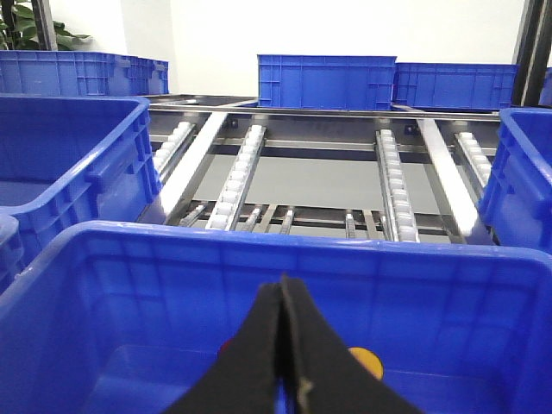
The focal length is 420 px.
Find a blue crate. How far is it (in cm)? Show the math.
Pixel: (315, 82)
Edges: (258, 82), (391, 83)
Span in pixels = √((391 - 258)² + (83 - 82)²) = 133 px
True span ≈ 42.2 cm
Distance = focal length · true span / span in pixels = 420 · 42.2 / 133 = 133.3 cm
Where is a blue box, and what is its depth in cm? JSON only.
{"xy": [424, 85], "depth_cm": 164.5}
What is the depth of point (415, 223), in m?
0.683
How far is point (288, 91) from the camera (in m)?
1.387
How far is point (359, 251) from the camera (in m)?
0.362
